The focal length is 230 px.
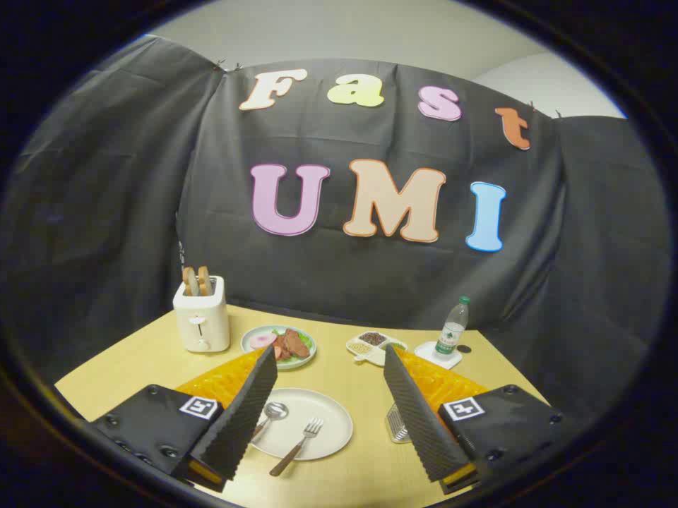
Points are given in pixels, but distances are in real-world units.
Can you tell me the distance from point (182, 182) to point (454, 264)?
120.3 cm

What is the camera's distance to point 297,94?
0.729 meters

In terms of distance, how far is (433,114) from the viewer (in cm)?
71.5

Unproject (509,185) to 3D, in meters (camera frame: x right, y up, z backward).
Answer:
(0.707, 0.335, -0.733)

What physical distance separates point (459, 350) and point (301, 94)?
128.2 cm

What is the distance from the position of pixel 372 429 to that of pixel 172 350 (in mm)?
530

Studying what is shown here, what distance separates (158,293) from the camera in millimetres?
810

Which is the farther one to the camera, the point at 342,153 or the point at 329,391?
the point at 342,153

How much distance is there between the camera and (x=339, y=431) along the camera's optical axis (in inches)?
11.46

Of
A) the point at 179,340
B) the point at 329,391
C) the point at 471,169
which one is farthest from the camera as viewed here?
the point at 471,169

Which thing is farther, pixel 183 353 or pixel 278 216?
pixel 278 216

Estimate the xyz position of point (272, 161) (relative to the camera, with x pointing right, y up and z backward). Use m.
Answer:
(-0.249, 0.398, -0.781)

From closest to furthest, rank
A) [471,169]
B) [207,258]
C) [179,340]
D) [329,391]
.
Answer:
1. [329,391]
2. [179,340]
3. [471,169]
4. [207,258]

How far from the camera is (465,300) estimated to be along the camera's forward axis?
58.4 cm

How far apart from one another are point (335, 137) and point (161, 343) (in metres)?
0.958

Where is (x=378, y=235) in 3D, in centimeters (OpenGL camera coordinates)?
(14.0, 7.6, -80.5)

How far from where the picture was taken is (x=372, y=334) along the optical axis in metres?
0.709

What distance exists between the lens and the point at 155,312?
793 millimetres

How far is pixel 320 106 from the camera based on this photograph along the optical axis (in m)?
0.735

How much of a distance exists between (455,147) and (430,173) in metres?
0.189

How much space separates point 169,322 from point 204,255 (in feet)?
1.206

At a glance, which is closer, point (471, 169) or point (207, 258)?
point (471, 169)

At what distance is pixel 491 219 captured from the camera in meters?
0.764
